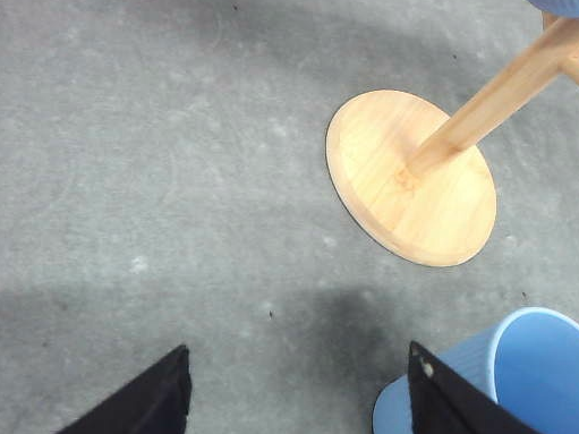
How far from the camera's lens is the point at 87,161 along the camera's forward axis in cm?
29.8

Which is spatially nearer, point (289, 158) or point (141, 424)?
point (141, 424)

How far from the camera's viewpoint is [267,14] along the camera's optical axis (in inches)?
16.58

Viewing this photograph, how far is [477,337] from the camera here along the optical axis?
237 millimetres

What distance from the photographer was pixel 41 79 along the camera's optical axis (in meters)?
0.310

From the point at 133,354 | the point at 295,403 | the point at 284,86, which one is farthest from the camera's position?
the point at 284,86

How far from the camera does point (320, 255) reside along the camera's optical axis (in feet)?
1.101

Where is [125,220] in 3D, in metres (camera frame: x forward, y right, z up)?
(0.291, -0.092, -0.002)

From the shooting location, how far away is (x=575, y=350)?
0.813 ft

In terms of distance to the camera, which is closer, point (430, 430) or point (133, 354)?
point (430, 430)

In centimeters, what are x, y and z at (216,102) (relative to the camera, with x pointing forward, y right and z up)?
(35.8, -5.0, 7.8)

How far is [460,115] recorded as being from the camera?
345mm

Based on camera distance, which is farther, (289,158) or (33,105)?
(289,158)

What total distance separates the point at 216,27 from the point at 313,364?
254 mm

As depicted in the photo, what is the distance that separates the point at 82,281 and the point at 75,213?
3.9 centimetres

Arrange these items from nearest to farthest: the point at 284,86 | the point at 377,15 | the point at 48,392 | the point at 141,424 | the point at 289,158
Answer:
the point at 141,424
the point at 48,392
the point at 289,158
the point at 284,86
the point at 377,15

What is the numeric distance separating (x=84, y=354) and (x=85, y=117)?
140 mm

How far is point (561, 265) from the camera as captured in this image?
17.11 inches

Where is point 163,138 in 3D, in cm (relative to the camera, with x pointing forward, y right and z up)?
(32.7, -7.9, 4.9)

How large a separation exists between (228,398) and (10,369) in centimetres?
10.3

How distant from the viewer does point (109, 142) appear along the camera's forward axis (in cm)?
30.9

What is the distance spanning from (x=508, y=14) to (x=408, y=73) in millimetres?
220

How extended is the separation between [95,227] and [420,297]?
21.6 cm
